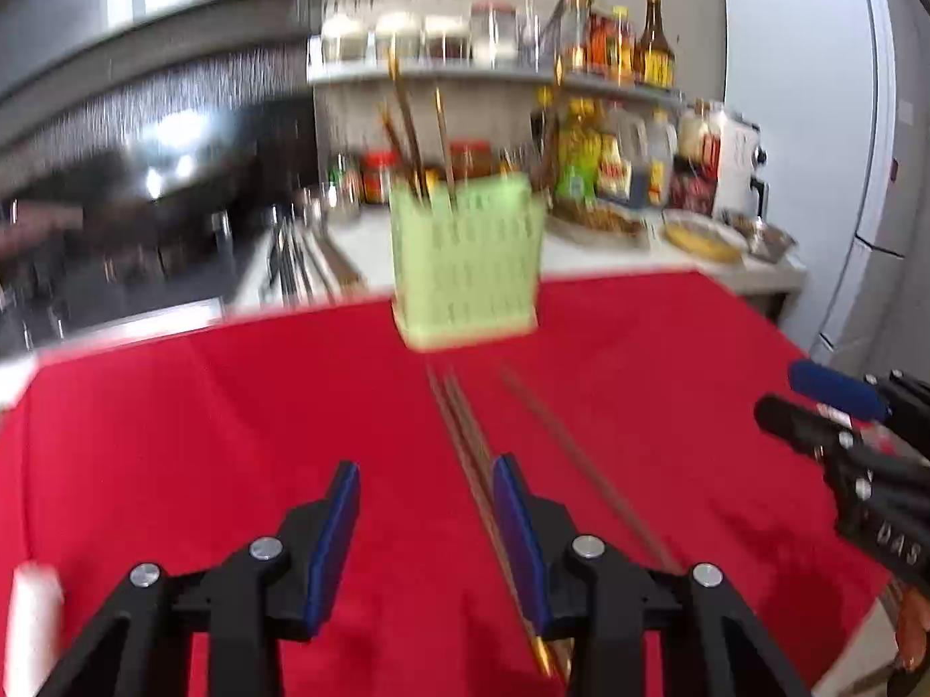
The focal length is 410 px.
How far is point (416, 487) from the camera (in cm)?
26.5
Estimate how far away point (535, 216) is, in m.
0.34
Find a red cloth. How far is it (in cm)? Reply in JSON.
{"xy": [174, 450], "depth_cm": 28.7}
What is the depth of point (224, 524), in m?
0.24
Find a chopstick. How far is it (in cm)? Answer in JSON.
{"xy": [516, 386], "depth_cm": 34.1}
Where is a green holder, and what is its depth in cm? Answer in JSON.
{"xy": [467, 265], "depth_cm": 35.5}
